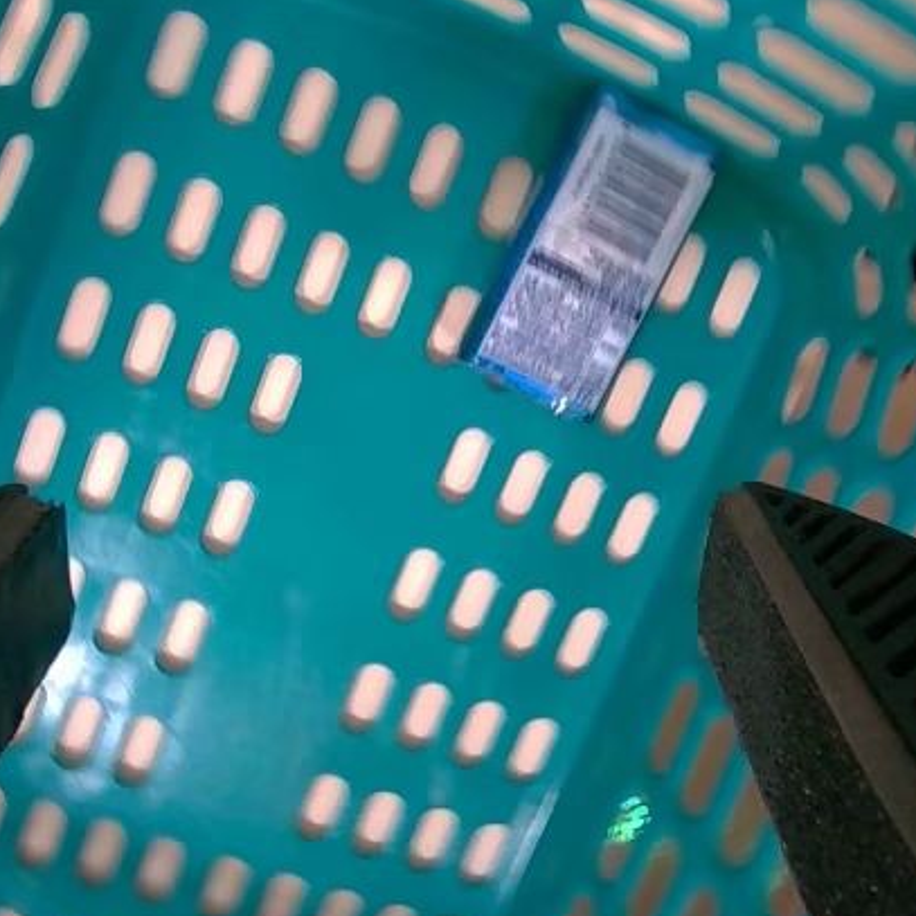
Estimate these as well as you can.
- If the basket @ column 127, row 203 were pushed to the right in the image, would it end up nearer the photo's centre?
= yes
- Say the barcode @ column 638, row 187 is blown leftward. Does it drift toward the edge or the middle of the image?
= the middle
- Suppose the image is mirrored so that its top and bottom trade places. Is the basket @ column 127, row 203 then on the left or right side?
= left
